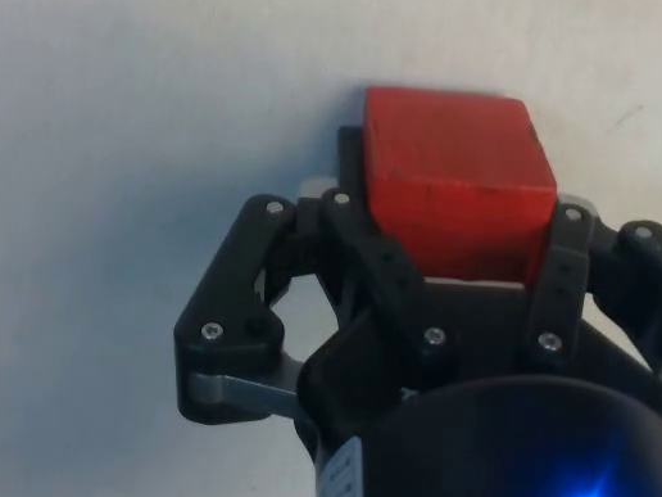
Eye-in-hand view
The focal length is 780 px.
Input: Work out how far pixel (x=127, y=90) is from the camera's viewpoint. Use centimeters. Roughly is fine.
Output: 25 cm
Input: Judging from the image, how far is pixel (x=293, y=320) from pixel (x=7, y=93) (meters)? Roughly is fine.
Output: 0.13 m
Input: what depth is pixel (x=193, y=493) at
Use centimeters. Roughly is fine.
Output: 38 cm
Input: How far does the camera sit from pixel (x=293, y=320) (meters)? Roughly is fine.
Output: 0.31 m
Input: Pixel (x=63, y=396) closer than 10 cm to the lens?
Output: no
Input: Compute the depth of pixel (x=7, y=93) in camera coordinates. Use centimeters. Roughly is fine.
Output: 25 cm
